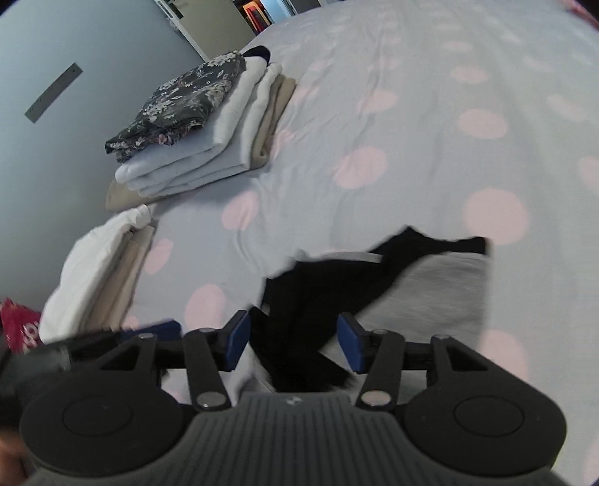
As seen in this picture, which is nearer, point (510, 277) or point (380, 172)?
point (510, 277)

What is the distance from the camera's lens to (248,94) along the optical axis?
412mm

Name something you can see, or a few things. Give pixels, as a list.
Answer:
- black fabric (321, 295)

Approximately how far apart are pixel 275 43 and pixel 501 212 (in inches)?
37.74

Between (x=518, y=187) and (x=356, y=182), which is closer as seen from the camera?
(x=518, y=187)

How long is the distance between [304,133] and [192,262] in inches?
10.37

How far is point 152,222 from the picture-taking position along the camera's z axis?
0.511m

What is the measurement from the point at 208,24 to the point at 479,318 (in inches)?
80.14

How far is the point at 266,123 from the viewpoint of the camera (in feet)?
1.422

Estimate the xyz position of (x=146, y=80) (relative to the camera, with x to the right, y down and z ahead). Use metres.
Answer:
(-0.911, -1.061, 1.295)

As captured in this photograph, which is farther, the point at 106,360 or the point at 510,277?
the point at 510,277

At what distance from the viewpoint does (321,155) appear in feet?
1.235

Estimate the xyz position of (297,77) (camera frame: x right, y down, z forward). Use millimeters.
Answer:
(3, -398, 548)

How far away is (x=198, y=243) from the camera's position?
0.406 meters

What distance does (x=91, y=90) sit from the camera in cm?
102.6

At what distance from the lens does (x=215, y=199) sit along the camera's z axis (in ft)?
1.431

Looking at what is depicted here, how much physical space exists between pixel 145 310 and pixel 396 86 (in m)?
0.554

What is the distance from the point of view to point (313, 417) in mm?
51
